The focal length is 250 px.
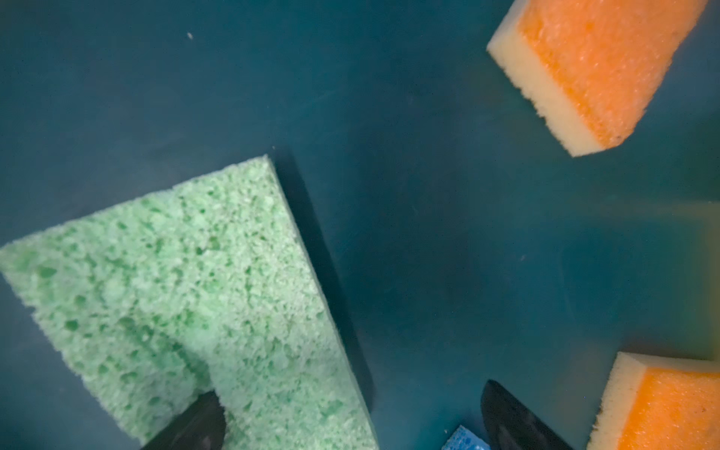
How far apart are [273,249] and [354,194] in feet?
0.12

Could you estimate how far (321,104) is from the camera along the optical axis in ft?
0.30

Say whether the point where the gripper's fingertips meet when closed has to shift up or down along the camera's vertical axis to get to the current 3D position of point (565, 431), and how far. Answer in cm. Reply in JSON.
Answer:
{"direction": "down", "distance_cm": 5.7}

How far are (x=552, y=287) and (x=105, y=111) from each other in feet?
0.65

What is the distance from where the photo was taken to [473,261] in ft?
0.39

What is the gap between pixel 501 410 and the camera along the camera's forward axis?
0.258ft

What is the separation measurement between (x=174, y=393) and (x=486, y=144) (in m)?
0.14

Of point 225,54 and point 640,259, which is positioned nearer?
point 225,54

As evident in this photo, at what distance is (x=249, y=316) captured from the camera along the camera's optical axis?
8.2 cm

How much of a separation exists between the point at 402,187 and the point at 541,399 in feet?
0.47

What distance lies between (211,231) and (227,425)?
6.2 cm

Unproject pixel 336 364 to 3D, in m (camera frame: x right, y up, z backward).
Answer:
(-0.007, -0.041, -0.092)

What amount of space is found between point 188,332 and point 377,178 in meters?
0.08

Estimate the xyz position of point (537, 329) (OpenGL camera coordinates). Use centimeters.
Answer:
(9.8, -4.3, -13.6)

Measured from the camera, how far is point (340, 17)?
87 mm

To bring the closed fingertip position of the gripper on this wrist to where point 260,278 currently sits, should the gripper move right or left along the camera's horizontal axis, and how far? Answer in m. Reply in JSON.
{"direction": "left", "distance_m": 0.030}

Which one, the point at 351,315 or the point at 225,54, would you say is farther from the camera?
the point at 351,315

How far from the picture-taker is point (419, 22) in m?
0.09

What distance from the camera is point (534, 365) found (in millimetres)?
140

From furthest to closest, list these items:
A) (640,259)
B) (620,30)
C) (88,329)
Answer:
(640,259)
(620,30)
(88,329)

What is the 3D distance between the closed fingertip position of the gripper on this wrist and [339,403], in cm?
0.7

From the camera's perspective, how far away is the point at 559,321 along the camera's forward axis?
0.456 ft

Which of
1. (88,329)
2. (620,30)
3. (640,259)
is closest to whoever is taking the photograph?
(88,329)

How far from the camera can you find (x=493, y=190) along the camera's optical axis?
0.376 feet

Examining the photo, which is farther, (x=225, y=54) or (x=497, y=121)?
(x=497, y=121)

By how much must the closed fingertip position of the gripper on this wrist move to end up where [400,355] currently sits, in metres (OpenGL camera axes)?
(0.022, 0.003, -0.022)

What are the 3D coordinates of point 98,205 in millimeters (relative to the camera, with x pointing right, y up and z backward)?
(-81, 11, -79)
